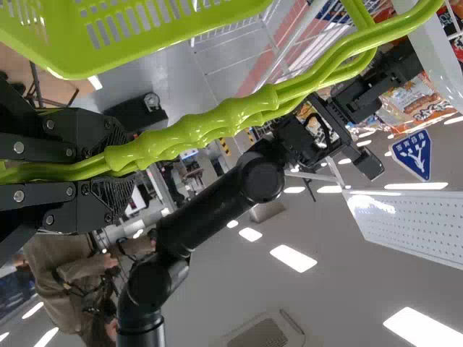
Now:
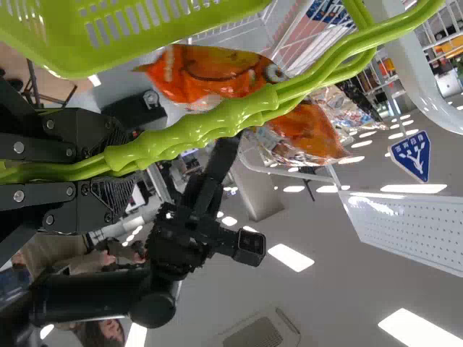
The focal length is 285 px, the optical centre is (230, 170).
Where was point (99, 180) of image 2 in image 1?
on the gripper
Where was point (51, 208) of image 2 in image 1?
on the gripper
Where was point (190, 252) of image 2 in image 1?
moved
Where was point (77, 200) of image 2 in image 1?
on the gripper
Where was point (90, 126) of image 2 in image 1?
on the gripper
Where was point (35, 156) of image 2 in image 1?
on the gripper
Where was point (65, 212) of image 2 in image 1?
on the gripper
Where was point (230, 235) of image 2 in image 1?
moved
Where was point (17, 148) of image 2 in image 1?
on the gripper
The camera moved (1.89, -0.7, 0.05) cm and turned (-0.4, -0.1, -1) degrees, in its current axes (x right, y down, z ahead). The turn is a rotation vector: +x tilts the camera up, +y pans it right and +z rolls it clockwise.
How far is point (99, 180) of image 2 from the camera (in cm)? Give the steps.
Same point in image 1: it moves with the camera, so can't triangulate
Depth by eye ≈ 15.7 cm
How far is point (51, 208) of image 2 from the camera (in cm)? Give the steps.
Same point in image 1: it moves with the camera, so can't triangulate
Depth by eye ≈ 13.4 cm
